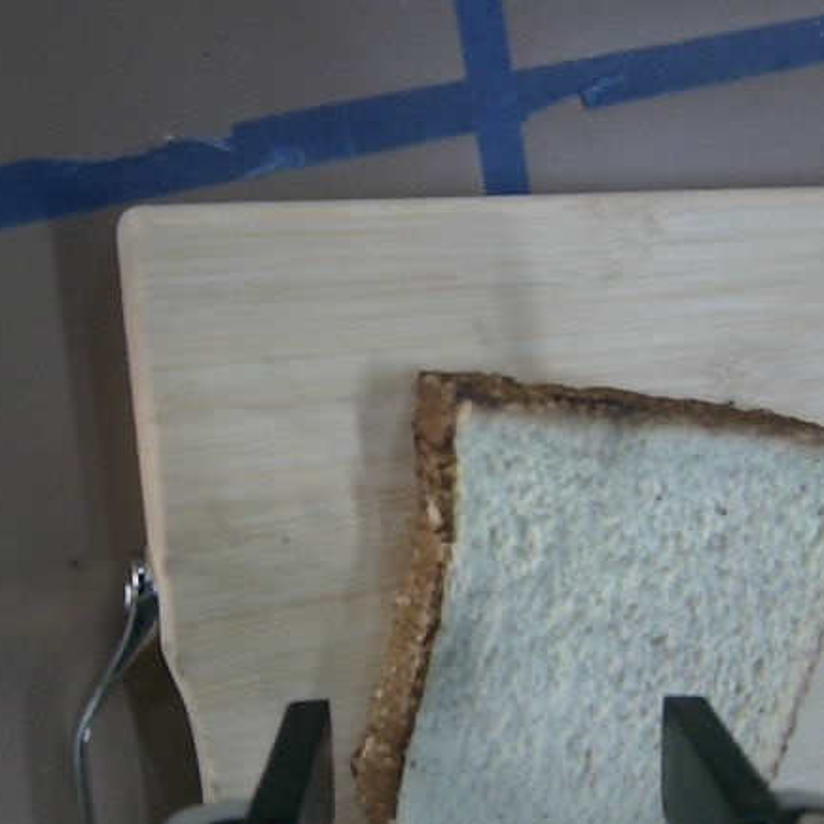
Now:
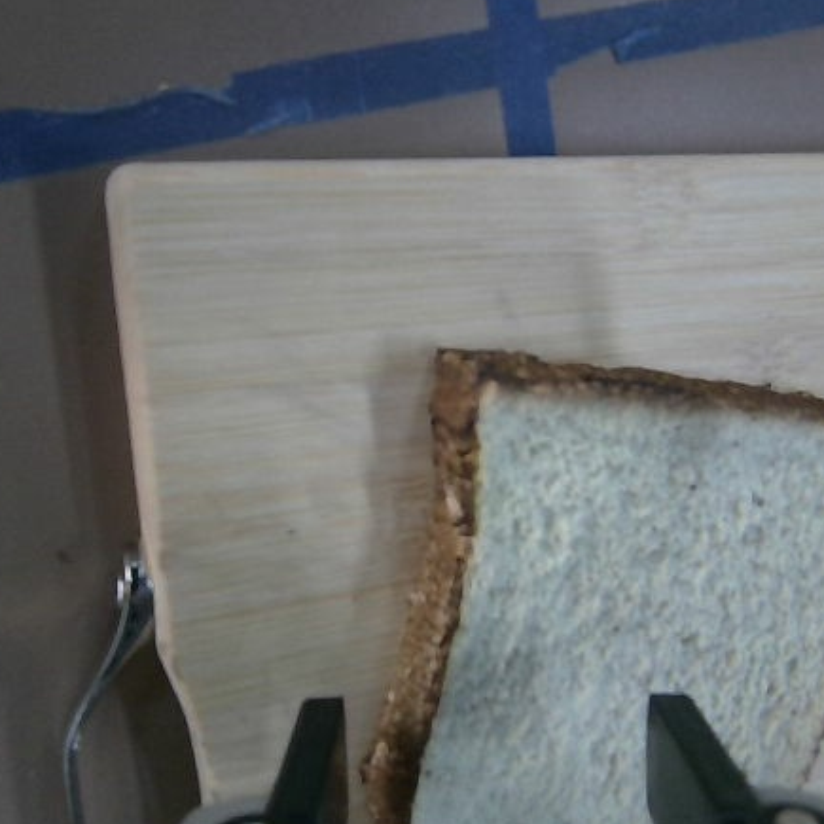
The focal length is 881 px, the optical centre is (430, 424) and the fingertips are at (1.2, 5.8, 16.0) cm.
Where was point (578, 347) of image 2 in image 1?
[551, 369]
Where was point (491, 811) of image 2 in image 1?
[473, 801]
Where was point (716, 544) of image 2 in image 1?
[682, 551]
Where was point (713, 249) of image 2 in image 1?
[675, 278]
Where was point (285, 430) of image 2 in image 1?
[279, 447]
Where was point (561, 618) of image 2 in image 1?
[536, 619]
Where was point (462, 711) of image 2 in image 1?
[444, 706]
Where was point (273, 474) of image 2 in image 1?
[269, 487]
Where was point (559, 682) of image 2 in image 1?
[536, 680]
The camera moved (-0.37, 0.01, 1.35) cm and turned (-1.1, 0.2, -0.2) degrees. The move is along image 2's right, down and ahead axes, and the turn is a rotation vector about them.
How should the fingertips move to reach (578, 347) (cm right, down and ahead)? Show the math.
In image 1: (551, 369)
Lens distortion: small
Corrected for the turn = (551, 369) rotated by (1.1, -0.2, 0.2) degrees = (548, 352)
Disparity in x = 548 - 578 = -30 px
Pixels from centre = 548 - 430 = 118 px
Depth = (focal length × move right - pixels from centre × move ahead) / disparity = (881 × (-0.37) - 118 × 1.35) / (-30) = (-325.97 - 159.3) / (-30) = -485.27 / (-30) = 16.2 cm
Right of the camera = (x - centre x) × depth / focal length = (578 - 430) × 16.2 / 881 = 2.7 cm
Down from the camera = (y - centre y) × depth / focal length = (347 - 424) × 16.2 / 881 = -1.4 cm
Offset = (right, down, depth) - fingertips = (2.7, -1.4, 16.2) - (1.2, 5.8, 16.0) = (1.5, -7.2, 0.2) cm
Would closing now pinch that exact spot? no
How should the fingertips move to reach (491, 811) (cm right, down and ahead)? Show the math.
In image 1: (473, 801)
Lens distortion: small
Corrected for the turn = (473, 801) rotated by (1.1, -0.2, 0.2) degrees = (468, 781)
Disparity in y = 781 - 811 = -30 px
Pixels from centre = 781 - 424 = 357 px
Depth = (focal length × move down - pixels from centre × move ahead) / disparity = (881 × 0.01 - 357 × 1.35) / (-30) = (8.81 - 481.95) / (-30) = -473.14 / (-30) = 15.8 cm
Right of the camera = (x - centre x) × depth / focal length = (491 - 430) × 15.8 / 881 = 1.1 cm
Down from the camera = (y - centre y) × depth / focal length = (811 - 424) × 15.8 / 881 = 6.9 cm
Offset = (right, down, depth) - fingertips = (1.1, 6.9, 15.8) - (1.2, 5.8, 16.0) = (-0.1, 1.1, -0.2) cm
Would closing now pinch that exact spot? maybe
